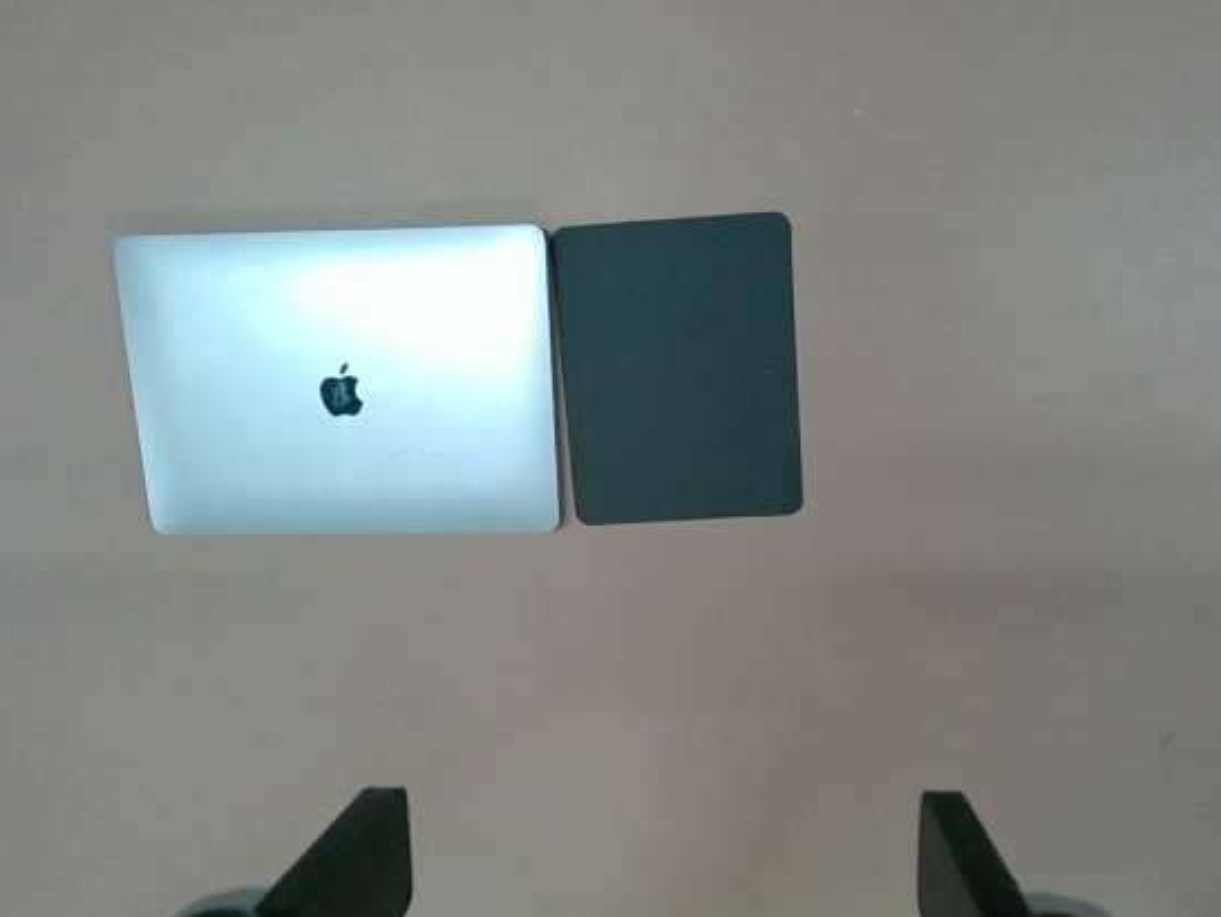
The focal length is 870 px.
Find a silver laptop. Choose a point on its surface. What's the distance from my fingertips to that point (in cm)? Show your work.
Where the fingertips would meet: pixel (663, 836), depth ≈ 16.4 cm
Silver laptop: pixel (336, 381), depth ≈ 61.0 cm
Ahead = object depth − fingertip depth = 61.0 − 16.4 = 44.6 cm
Right of the fingertips ≈ -25.9 cm
Down from the fingertips ≈ -15.2 cm
Straight-line distance = √(ahead² + right² + down²) = √(44.6² + (-25.9)² + (-15.2)²) = 53.8 cm
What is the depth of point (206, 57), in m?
0.576
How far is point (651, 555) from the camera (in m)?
0.633
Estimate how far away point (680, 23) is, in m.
0.563
